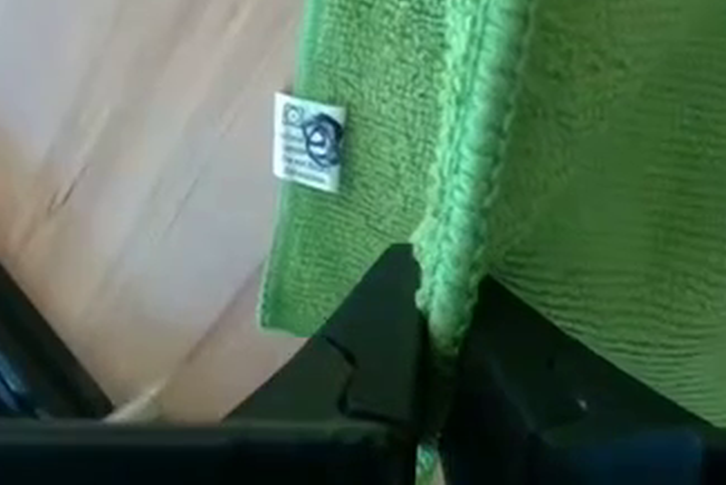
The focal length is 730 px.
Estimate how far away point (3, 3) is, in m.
0.217
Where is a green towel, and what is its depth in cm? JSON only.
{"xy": [691, 30], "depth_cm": 11.7}
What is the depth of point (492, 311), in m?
0.082
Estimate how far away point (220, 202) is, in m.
0.197
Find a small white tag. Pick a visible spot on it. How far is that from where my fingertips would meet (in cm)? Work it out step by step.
Where the fingertips would meet: pixel (435, 282), depth ≈ 11.0 cm
Small white tag: pixel (309, 124), depth ≈ 17.0 cm
Ahead = object depth − fingertip depth = 17.0 − 11.0 = 6.0 cm
Right of the fingertips ≈ -2.4 cm
Down from the fingertips ≈ -2.7 cm
Straight-line distance = √(ahead² + right² + down²) = √(6.0² + (-2.4)² + (-2.7)²) = 7.0 cm
